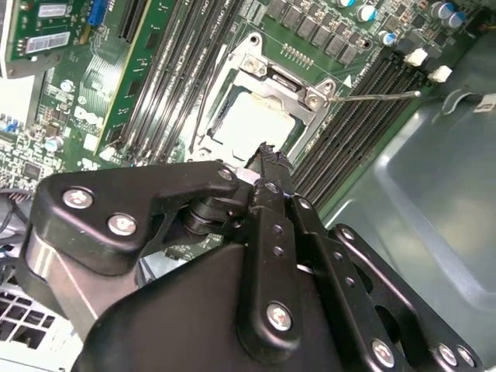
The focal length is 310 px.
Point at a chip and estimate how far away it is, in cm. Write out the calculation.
Pixel: (336, 44)
Edge pixels: (330, 54), (340, 38)
Apparent span = sqrt((340 - 330)^2 + (54 - 38)^2) = 19 px
Actual span: about 1.1 cm
Depth = focal length * actual span / apparent span = 310 * 1.1 / 19 = 17.9 cm
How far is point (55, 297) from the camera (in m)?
0.073
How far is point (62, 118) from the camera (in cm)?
20.9
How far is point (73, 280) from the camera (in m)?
0.063
